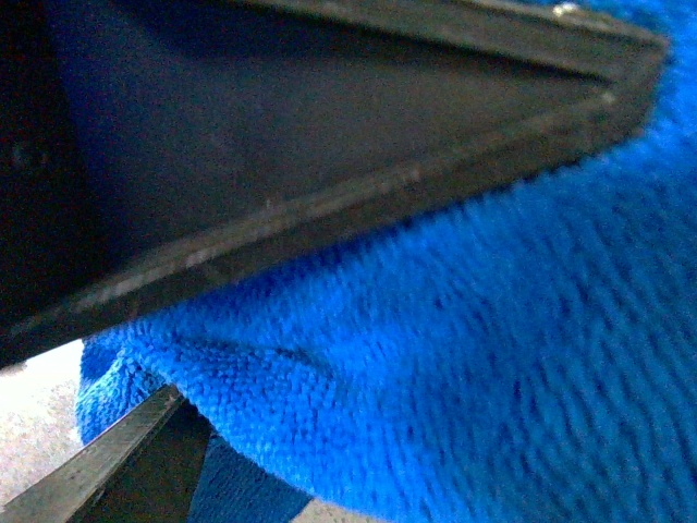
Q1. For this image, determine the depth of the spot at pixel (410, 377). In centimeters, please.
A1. 6.3

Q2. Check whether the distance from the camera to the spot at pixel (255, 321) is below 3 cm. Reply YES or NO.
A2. NO

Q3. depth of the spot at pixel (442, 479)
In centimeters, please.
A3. 6.1

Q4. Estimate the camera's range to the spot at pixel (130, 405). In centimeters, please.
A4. 9.4

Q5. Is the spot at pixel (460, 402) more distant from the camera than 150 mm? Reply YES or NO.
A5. NO

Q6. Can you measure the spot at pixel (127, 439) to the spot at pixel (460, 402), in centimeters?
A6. 5.3

